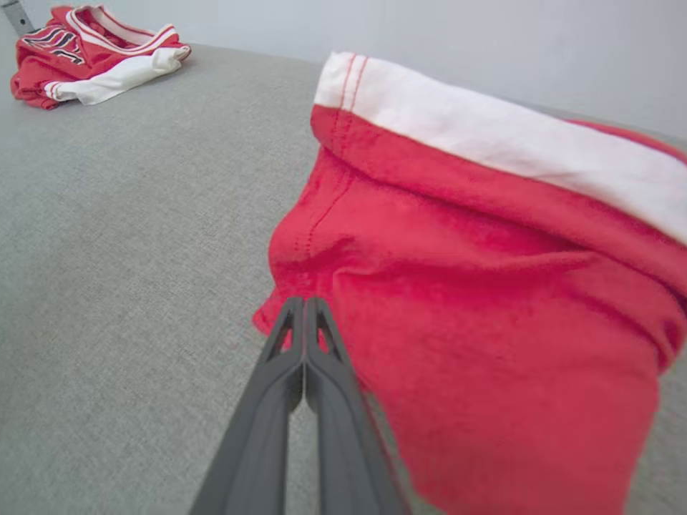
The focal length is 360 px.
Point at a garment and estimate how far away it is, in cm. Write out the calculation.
Pixel: (89, 56)
Edges: (17, 61), (184, 44)
Apparent span = sqrt((184 - 17)^2 + (61 - 44)^2) = 168 px
Real span ≈ 18.0 cm
Distance from the camera = focal length * real span / apparent span = 360 * 18.0 / 168 = 38.6 cm
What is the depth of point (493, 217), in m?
0.13
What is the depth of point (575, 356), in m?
0.11
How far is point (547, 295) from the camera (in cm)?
11.6
